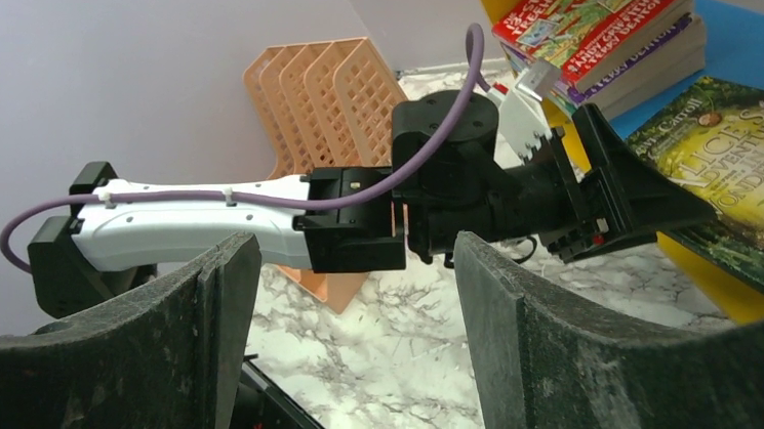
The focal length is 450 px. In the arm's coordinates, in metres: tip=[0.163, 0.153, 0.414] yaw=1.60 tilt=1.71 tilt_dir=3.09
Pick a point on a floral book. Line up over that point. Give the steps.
Floral book: pixel (720, 139)
Where the gripper would land: below the picture
Gap right in the picture ≈ 0.201 m
Gap up in the picture ≈ 0.204 m
Picture right, in the arm's axes = (cos(yaw), sin(yaw)) = (cos(1.60), sin(1.60)) = (-0.029, 1.000)
Picture up, in the arm's axes = (-sin(yaw), cos(yaw)) = (-1.000, -0.029)
Move = gap right × picture right + gap up × picture up = 0.201 × (-0.029, 1.000) + 0.204 × (-1.000, -0.029) = (-0.210, 0.195) m
Target = tip + move = (0.163, 0.153) + (-0.210, 0.195) = (-0.047, 0.348) m
Length of the move = √((-0.210)² + 0.195²) = 0.287 m
Lined up before moving (within 0.02 m)? 0.287 ≥ 0.02, so no
